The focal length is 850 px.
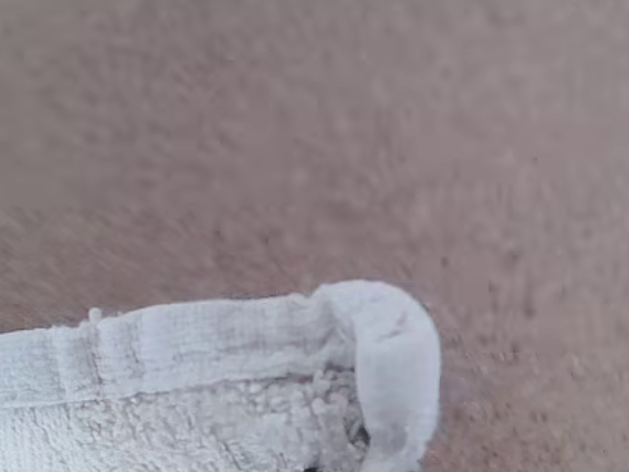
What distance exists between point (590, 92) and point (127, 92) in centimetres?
9.8

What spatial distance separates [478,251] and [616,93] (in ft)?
0.144

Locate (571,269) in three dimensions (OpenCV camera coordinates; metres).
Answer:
(0.052, 0.006, 0.164)

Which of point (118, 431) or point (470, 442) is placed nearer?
point (118, 431)

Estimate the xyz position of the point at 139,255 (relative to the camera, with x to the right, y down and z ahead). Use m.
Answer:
(-0.038, 0.004, 0.178)

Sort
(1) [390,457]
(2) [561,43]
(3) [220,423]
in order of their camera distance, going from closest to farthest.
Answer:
(1) [390,457] < (3) [220,423] < (2) [561,43]

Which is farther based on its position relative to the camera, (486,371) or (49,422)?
(486,371)

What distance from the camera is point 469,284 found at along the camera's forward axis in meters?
0.168

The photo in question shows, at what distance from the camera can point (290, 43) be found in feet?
0.561

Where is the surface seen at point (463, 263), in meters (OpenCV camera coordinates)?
(0.030, 0.005, 0.168)

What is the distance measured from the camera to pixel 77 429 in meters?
0.143

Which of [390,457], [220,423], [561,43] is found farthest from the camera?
[561,43]

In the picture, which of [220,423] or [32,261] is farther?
[32,261]

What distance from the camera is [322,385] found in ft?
0.443

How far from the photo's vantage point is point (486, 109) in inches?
6.51

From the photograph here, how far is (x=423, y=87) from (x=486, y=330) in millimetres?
51

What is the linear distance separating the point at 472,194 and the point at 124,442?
0.272ft

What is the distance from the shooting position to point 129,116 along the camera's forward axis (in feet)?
0.581

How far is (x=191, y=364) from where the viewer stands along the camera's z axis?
0.140 m

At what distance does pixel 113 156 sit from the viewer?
0.178 metres

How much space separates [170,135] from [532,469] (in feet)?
0.342

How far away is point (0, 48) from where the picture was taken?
0.182 metres
